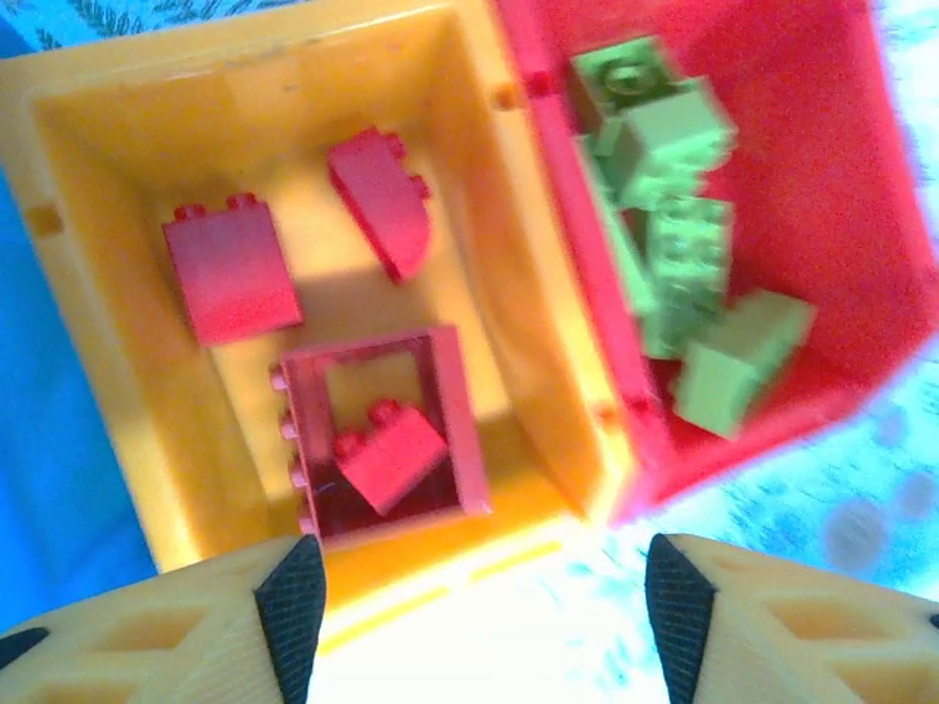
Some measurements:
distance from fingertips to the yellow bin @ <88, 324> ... 10.3 cm
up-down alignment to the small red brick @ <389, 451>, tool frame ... down by 3.7 cm
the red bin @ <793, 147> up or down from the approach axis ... up
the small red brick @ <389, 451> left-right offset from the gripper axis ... left by 3.0 cm
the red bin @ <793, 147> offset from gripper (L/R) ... right by 11.7 cm
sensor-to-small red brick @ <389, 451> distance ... 18.5 cm
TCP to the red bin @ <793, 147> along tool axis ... 15.5 cm
